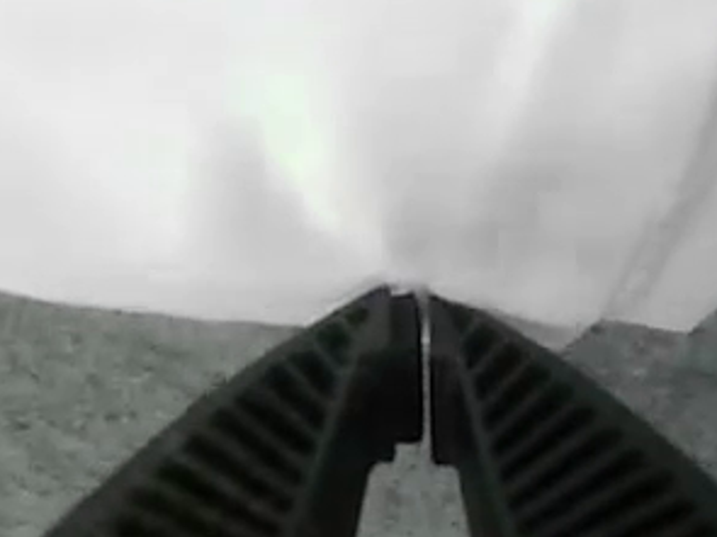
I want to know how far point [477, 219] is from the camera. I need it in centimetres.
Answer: 13 centimetres
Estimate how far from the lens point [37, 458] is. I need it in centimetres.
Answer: 19 centimetres
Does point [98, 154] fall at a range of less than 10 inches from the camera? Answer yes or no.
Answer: yes
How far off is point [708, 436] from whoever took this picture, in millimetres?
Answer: 152 millimetres
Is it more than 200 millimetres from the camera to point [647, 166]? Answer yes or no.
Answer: no
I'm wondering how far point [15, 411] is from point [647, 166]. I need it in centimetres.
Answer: 11 centimetres
